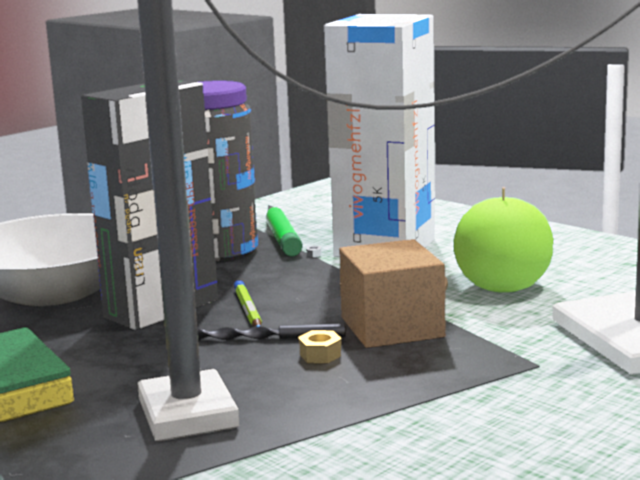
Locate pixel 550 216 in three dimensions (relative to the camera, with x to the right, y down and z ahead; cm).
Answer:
(81.5, -8.3, 405.3)

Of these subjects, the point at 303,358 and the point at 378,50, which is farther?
the point at 378,50

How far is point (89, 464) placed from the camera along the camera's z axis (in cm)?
66.6

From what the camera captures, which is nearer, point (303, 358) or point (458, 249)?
point (303, 358)

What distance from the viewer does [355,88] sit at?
96.9 centimetres

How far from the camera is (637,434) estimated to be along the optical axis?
678 mm

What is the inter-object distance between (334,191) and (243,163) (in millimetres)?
83

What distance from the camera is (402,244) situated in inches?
33.83

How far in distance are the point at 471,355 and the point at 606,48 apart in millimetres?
1394

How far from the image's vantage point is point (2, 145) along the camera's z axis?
559.0cm

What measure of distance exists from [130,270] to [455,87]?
1408mm

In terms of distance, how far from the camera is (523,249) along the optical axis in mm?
880

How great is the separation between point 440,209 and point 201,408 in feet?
1.70

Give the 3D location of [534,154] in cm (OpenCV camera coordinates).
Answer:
(40.3, -16.1, 215.5)

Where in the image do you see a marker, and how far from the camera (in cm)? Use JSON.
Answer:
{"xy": [283, 231], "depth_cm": 103.8}

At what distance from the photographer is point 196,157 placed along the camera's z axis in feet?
2.89

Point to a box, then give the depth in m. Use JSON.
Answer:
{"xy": [392, 292], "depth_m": 0.808}

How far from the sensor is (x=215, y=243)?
39.67 inches

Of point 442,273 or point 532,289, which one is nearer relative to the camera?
point 442,273
